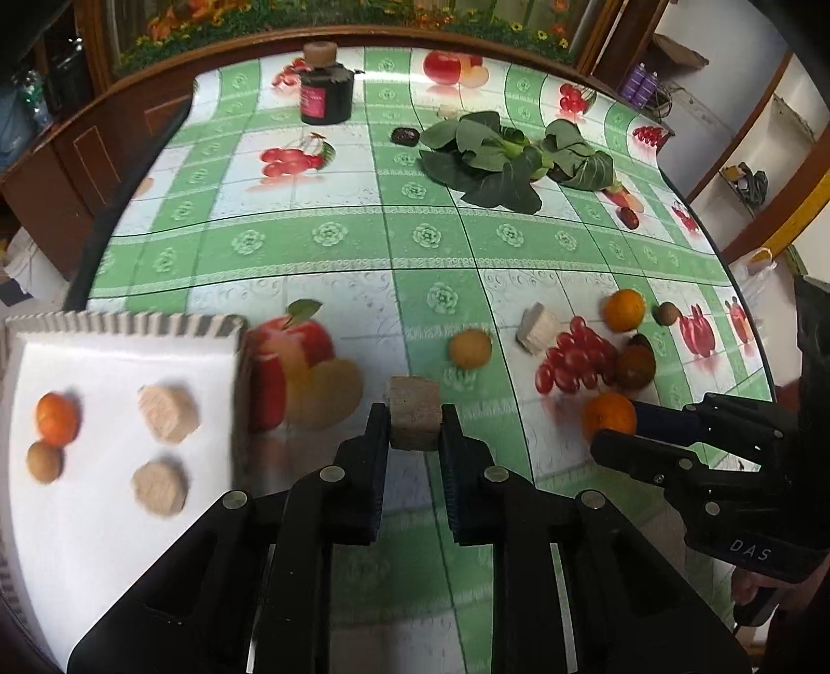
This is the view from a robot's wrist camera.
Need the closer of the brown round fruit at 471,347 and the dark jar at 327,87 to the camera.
the brown round fruit
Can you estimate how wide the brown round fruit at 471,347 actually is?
2.3 cm
